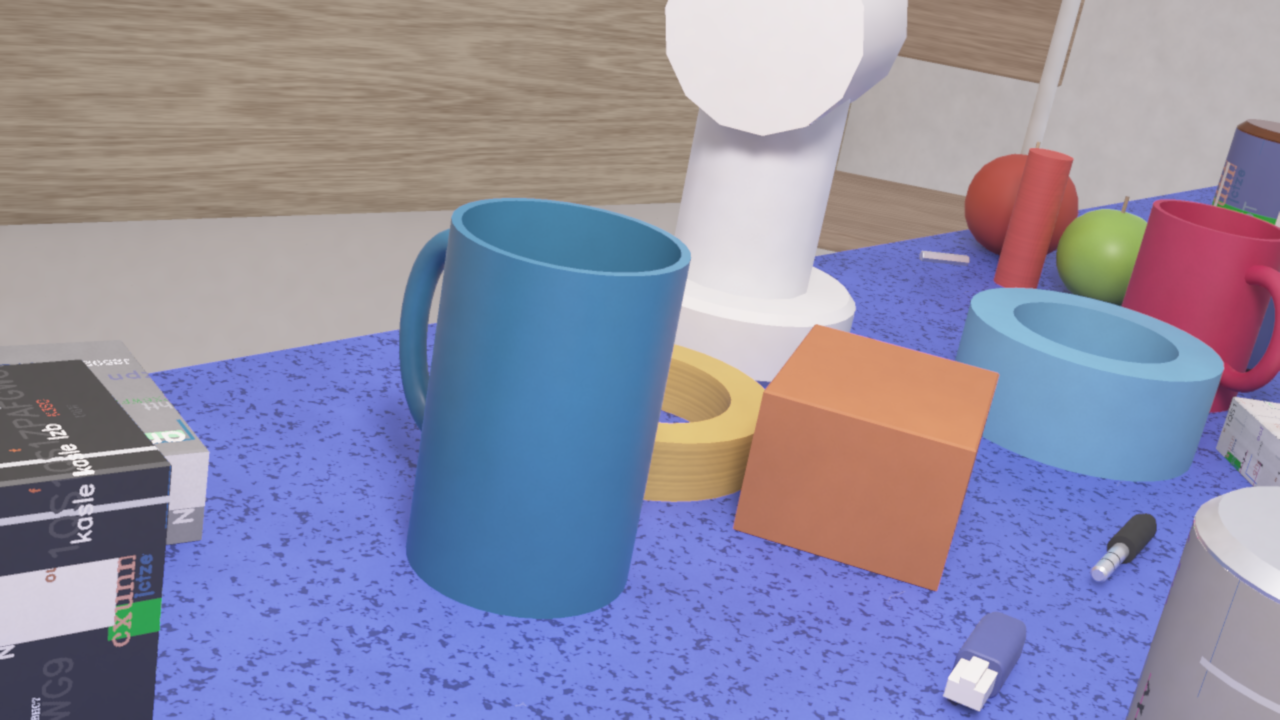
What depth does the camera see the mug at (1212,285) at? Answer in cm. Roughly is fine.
74
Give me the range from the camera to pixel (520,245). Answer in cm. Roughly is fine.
49
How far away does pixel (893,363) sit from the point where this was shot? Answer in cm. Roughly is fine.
58
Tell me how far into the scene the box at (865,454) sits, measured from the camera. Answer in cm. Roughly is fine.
52
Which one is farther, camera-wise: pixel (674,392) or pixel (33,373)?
pixel (674,392)
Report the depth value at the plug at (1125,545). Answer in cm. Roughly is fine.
57
